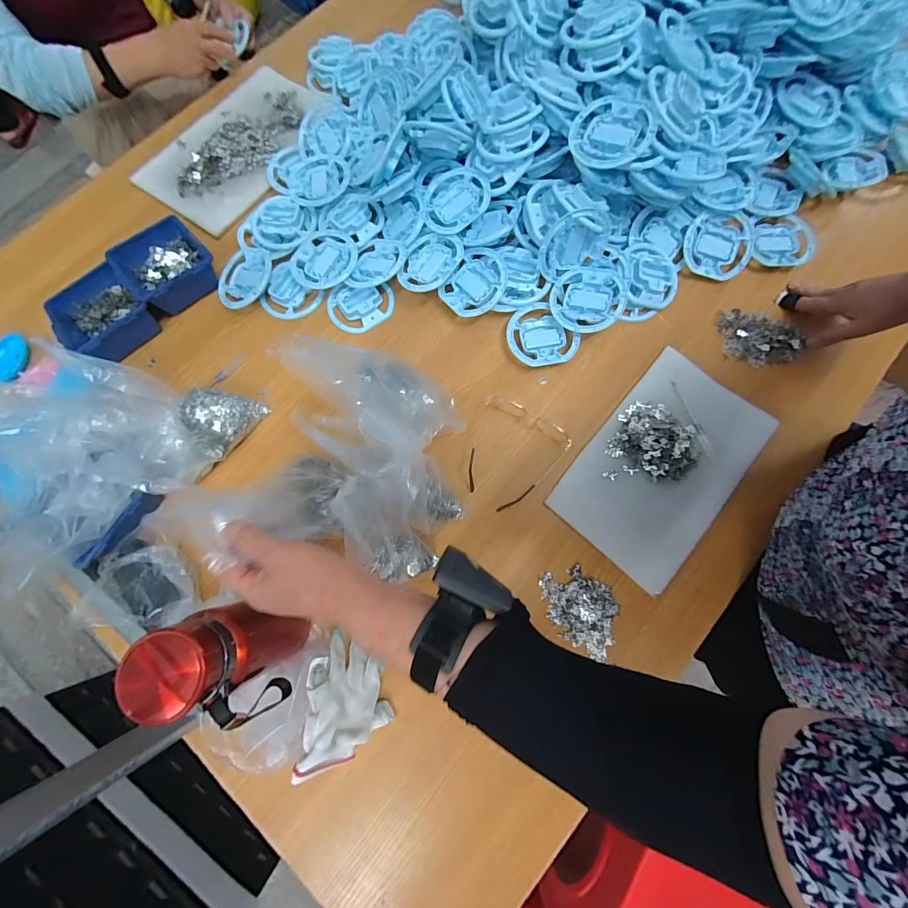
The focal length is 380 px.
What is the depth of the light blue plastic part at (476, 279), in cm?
58.6
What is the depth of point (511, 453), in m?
0.521
